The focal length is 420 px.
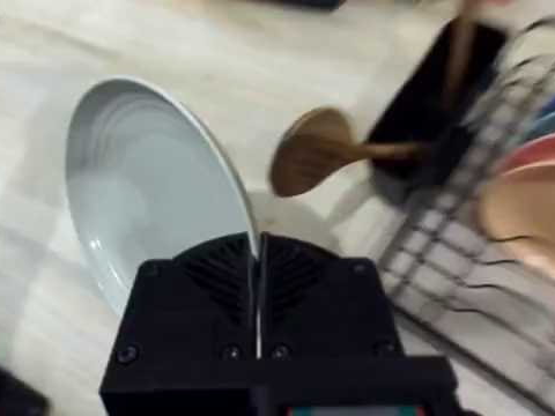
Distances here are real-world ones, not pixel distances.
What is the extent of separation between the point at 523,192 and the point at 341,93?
224 millimetres

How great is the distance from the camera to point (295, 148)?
0.931 ft

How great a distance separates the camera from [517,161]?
0.363 m

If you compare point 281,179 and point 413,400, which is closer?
point 413,400

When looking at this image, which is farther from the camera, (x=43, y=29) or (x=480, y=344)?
(x=43, y=29)

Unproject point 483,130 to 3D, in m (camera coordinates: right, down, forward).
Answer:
(0.225, -0.086, 0.476)

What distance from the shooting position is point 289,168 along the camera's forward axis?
0.963 ft

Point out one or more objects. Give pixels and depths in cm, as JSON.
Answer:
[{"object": "black holder", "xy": [431, 104], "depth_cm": 37.0}, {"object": "plate", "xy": [142, 184], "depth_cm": 22.5}, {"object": "wooden spoon", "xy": [310, 150], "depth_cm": 30.2}, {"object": "rack", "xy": [431, 266], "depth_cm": 45.8}]

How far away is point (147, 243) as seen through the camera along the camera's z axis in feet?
0.757

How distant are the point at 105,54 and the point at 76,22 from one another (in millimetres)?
79

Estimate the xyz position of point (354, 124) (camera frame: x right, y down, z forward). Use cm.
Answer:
(8.9, -9.9, 50.1)

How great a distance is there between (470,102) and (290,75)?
233mm

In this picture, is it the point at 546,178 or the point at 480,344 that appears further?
the point at 480,344

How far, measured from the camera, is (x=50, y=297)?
0.514 m

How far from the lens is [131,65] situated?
566mm

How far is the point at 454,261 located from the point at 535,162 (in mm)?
150

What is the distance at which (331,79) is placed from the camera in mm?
516

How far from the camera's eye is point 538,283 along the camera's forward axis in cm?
44.1
